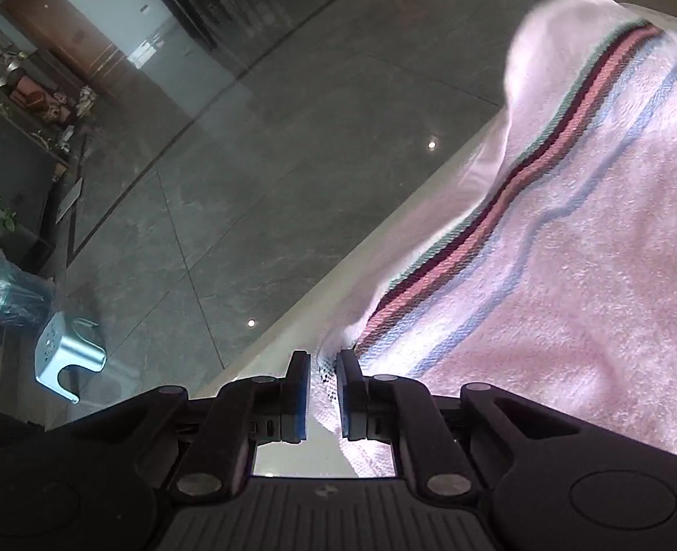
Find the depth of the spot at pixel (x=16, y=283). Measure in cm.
Maybe 136.7 cm.
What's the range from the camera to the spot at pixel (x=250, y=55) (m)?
About 1.605 m from the camera.
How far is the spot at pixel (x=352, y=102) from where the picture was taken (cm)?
Depth: 102.7 cm.
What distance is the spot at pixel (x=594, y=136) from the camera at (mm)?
Depth: 173 mm.
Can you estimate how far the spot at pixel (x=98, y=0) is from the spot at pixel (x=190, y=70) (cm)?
Just about 165.1 cm.
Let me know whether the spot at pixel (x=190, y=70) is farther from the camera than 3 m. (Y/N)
N
